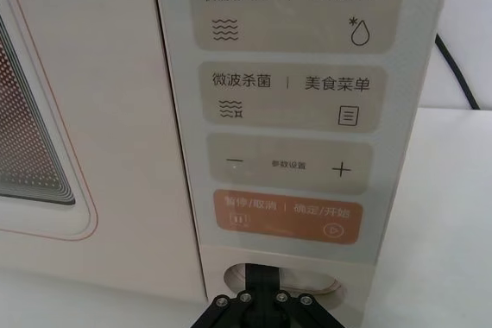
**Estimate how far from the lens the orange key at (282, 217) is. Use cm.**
The orange key at (282, 217) sits about 13.9 centimeters away.

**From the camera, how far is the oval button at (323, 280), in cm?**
The depth is 15.8 centimeters.

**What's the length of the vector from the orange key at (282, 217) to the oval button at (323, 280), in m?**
I get 0.044 meters.

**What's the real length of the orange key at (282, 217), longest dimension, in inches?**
Looks like 2.3 inches.

